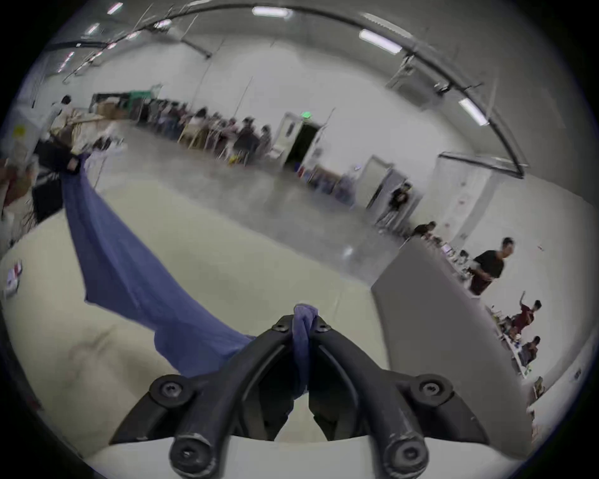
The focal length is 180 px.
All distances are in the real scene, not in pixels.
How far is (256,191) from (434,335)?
3416 mm

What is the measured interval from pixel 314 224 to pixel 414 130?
18.984ft

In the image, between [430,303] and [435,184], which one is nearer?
[430,303]

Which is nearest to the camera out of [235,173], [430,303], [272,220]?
[430,303]

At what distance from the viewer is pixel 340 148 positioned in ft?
19.21

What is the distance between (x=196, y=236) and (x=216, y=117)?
21.271 ft

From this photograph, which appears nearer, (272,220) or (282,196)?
(272,220)

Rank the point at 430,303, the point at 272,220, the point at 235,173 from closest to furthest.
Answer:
the point at 430,303 → the point at 272,220 → the point at 235,173

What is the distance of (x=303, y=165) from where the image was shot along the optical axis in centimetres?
622.0

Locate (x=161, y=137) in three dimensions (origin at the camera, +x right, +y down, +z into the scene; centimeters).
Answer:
(-443.7, -327.8, 398.8)

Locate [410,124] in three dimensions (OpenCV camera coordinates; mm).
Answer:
(4133, -4295, 4926)

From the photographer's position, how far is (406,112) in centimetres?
475.9

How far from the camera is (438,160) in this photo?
5247mm

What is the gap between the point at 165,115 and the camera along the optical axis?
3.64 meters

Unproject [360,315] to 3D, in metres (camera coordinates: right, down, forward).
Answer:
(0.339, 0.423, 0.911)

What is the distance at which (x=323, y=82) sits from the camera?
481.5cm

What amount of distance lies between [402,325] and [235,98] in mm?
8181

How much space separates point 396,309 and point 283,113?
696.6 centimetres

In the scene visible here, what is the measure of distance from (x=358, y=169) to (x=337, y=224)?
335.1 cm

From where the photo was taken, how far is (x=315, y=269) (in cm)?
110.5

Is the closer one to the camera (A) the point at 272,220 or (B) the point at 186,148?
(A) the point at 272,220

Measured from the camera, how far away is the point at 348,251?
9.816 feet

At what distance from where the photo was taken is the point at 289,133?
586.9 cm
